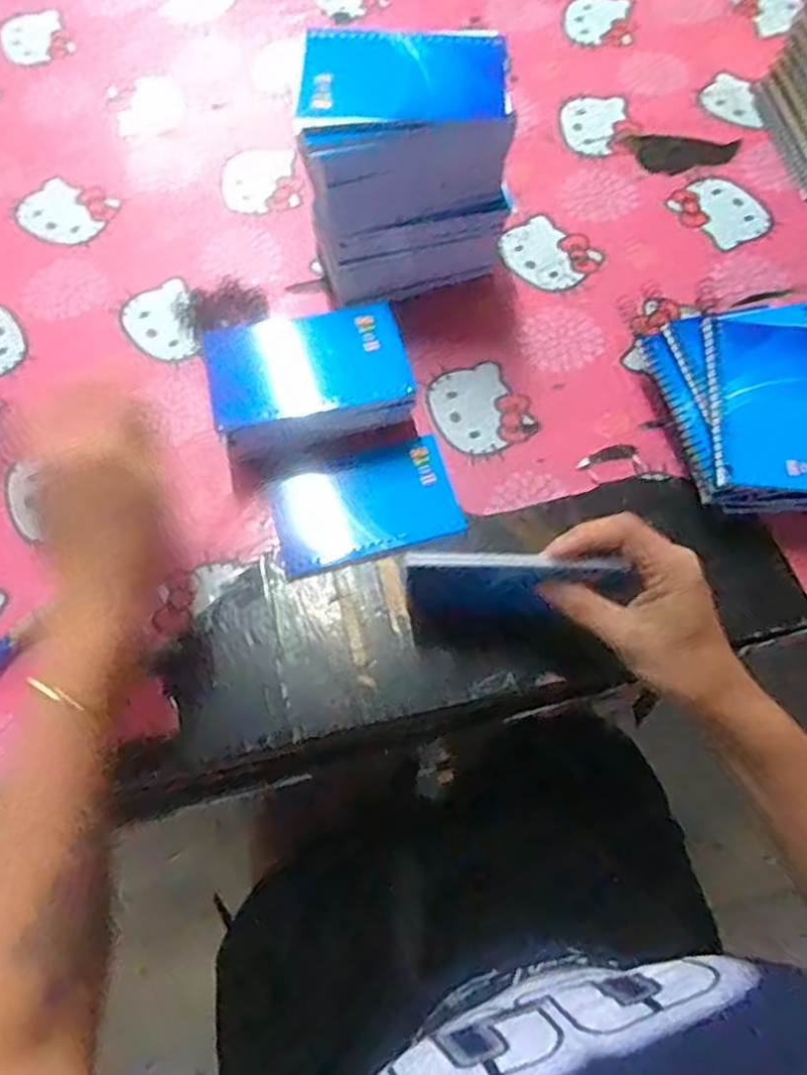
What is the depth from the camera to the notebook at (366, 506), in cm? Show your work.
Edges: (275, 532), (451, 482)
Actual size across the view ≈ 13.0 cm
Apparent size = sqrt((451 - 275)^2 + (532 - 482)^2) = 183 px
Focal length ≈ 720 px
Distance = focal length * actual size / apparent size = 720 * 13.0 / 183 = 51.1 cm
